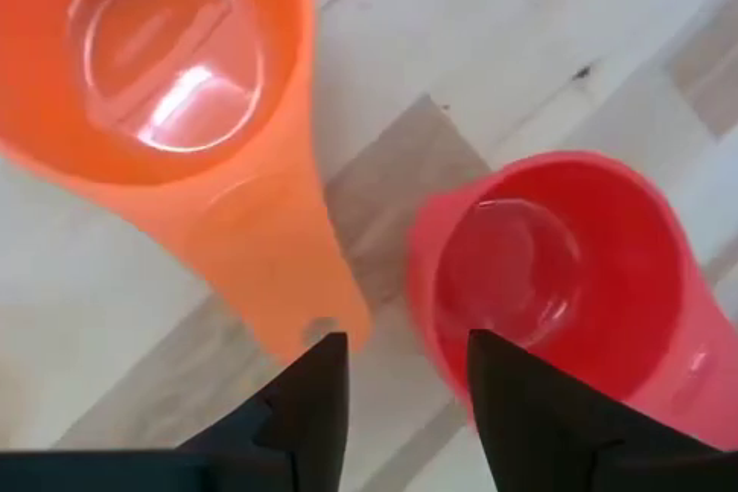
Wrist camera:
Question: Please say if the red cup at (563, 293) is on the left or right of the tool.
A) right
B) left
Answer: A

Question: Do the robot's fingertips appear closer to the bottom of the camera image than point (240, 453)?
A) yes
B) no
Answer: B

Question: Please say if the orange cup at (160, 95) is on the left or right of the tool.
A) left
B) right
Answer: A

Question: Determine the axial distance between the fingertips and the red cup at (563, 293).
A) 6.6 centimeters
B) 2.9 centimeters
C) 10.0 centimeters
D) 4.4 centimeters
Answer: A

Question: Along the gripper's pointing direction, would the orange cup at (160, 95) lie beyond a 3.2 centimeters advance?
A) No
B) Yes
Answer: B

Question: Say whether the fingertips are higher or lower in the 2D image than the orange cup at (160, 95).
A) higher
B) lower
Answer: B

